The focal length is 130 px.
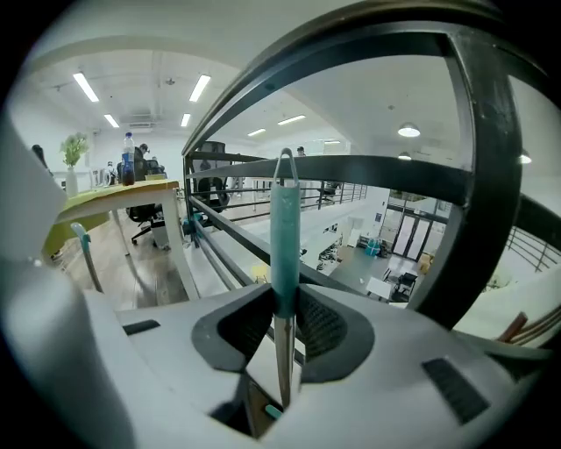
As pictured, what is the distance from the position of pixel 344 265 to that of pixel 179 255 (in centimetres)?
587.7

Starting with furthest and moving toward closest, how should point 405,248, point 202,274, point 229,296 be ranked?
point 405,248 → point 202,274 → point 229,296

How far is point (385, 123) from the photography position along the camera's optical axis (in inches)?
115.04

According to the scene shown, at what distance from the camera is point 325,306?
0.066 meters

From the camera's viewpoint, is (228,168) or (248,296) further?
(228,168)

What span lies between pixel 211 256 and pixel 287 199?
2.918 ft

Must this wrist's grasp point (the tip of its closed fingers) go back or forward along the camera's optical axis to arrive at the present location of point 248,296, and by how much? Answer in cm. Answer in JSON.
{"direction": "back", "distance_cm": 2.6}

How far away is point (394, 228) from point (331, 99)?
22.056 feet

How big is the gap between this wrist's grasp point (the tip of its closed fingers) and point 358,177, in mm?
130

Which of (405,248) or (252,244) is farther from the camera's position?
(405,248)

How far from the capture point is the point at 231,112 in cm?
28.8

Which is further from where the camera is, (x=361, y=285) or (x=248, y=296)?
(x=361, y=285)

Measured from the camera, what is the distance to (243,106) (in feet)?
0.858

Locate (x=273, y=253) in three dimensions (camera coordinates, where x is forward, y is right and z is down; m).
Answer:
(0.092, -0.009, 0.025)

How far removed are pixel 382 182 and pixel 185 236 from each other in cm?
167.3

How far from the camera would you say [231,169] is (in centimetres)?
31.9

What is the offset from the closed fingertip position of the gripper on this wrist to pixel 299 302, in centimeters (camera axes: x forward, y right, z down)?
(-1.4, 1.8, 1.3)

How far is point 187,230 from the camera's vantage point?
1270mm

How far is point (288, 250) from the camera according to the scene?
8.9 centimetres

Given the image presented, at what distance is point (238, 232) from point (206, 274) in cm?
76.0

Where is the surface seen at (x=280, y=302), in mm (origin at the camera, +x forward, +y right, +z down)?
(93, -3, 65)

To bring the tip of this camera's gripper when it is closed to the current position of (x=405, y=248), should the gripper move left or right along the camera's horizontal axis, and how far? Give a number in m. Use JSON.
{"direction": "right", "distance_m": 6.274}

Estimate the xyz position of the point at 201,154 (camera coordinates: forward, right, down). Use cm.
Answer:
(98.8, -74.8, -57.1)

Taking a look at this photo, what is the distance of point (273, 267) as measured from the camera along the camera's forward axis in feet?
0.304

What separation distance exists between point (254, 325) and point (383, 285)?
15.515 ft

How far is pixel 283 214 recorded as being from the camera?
87 mm

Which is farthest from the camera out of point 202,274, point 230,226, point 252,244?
point 202,274
